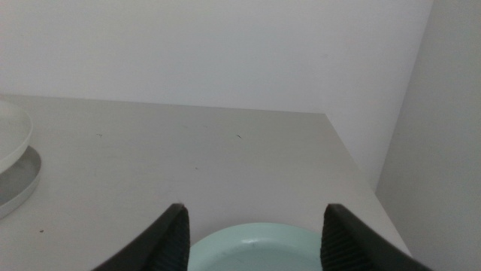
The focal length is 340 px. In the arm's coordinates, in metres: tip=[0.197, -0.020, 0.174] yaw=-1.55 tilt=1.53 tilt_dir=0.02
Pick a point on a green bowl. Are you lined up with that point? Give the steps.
Green bowl: at (255, 245)
Where the gripper would land if lowered straight down: below the picture
Offset right in the picture ~ 0.014 m
Offset up in the picture ~ 0.168 m
Picture right, in the arm's axes = (cos(yaw), sin(yaw)) = (cos(-1.55), sin(-1.55)) = (0.021, -1.000)
Picture up, in the arm's axes = (-sin(yaw), cos(yaw)) = (1.000, 0.021)
Move = offset right * picture right + offset up * picture up = 0.014 * (0.021, -1.000) + 0.168 * (1.000, 0.021) = (0.168, -0.010) m
Goal = tip + move = (0.197, -0.020) + (0.168, -0.010) = (0.365, -0.030) m
Length of the move = sqrt(0.168**2 + (-0.010)**2) = 0.168 m
Lined up (within 0.02 m)? 0.168 >= 0.02, so no
